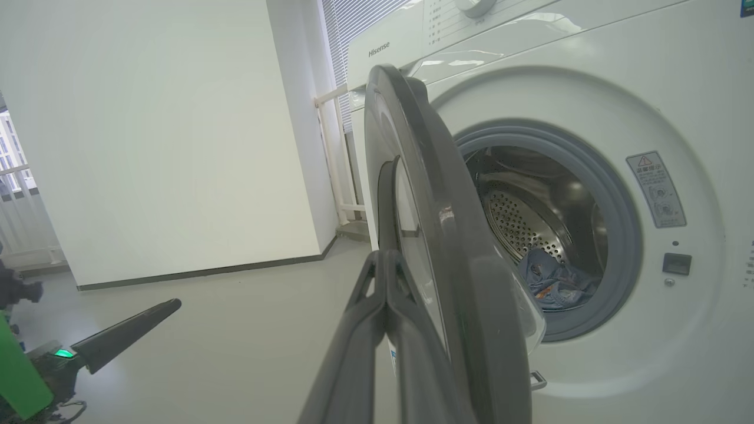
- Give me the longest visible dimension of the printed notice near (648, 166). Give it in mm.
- I make the printed notice near (648, 166) about 78 millimeters.
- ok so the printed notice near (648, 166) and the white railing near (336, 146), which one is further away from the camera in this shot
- The white railing lies farther out.
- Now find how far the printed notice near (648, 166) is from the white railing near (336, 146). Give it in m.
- About 1.648 meters apart.
